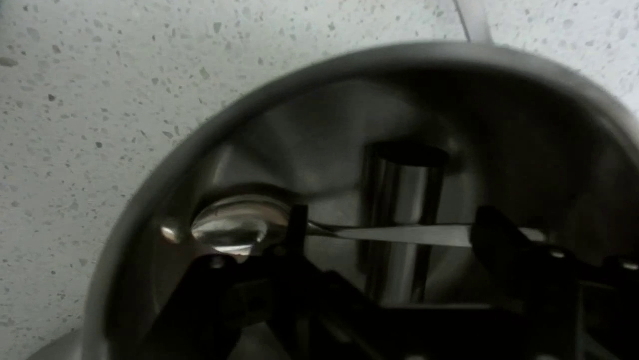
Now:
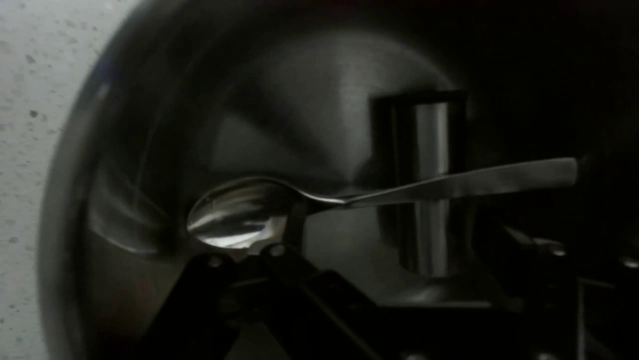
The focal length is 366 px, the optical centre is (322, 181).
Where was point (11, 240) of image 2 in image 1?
[14, 204]
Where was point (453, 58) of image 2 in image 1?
[444, 114]
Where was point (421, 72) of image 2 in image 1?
[412, 121]
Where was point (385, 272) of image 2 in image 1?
hidden
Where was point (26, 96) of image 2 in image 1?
[46, 80]
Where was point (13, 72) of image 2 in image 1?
[37, 57]
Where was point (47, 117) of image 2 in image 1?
[62, 103]
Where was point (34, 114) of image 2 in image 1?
[50, 97]
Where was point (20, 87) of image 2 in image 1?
[42, 71]
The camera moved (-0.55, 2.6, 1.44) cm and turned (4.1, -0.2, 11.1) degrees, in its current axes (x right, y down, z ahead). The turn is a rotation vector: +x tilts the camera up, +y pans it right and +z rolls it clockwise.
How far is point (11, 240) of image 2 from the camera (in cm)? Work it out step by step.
Same point in image 1: (14, 204)
Lens distortion: small
With the camera's turn undone = (14, 204) rotated by (-4.1, 0.2, -11.1) degrees = (25, 290)
Parallax in y = 290 - 240 = 50 px
Pixels from centre = 290 - 181 = 109 px
Depth = (focal length * move down - pixels from centre * move ahead) / parallax = (366 * 2.6 - 109 * 1.44) / 50 = (951.6 - 156.96) / 50 = 794.64 / 50 = 15.9 cm
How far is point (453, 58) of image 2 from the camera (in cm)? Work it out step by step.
Same point in image 1: (444, 114)
Lens distortion: small
With the camera's turn undone = (444, 114) rotated by (-4.1, 0.2, -11.1) degrees = (431, 119)
Parallax in y = 119 - 58 = 61 px
Pixels from centre = 119 - 181 = -62 px
Depth = (focal length * move down - pixels from centre * move ahead) / parallax = (366 * 2.6 - (-62) * 1.44) / 61 = (951.6 - (-89.28)) / 61 = 1040.88 / 61 = 17.1 cm
